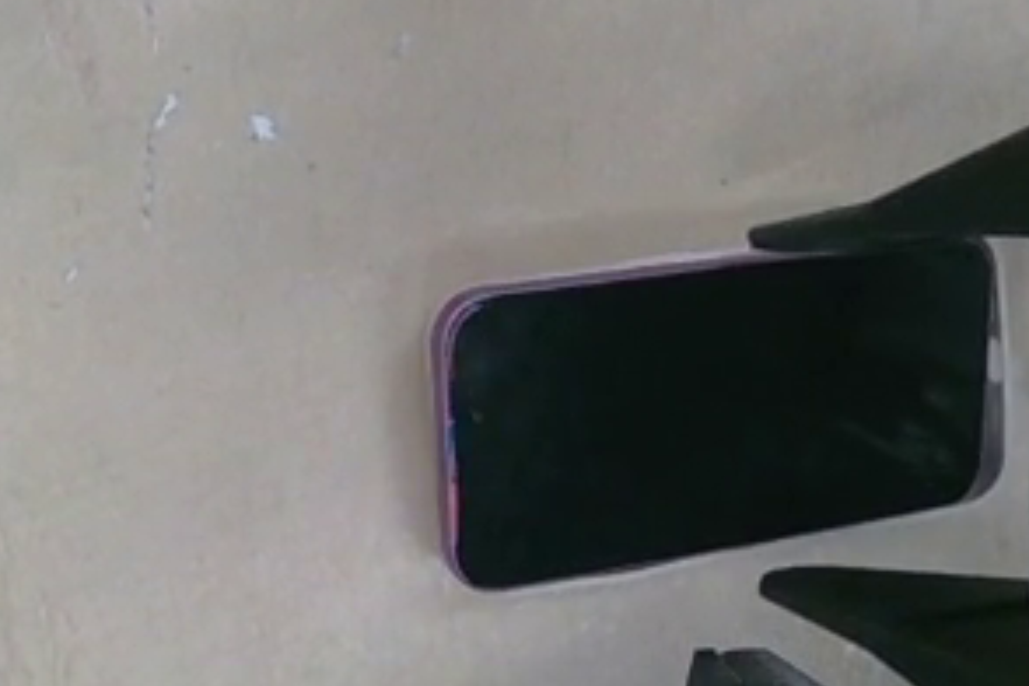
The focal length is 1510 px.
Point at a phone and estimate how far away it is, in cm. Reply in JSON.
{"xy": [743, 397], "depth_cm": 35.8}
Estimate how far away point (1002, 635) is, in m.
0.294
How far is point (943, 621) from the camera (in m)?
0.307
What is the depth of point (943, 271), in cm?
36.9
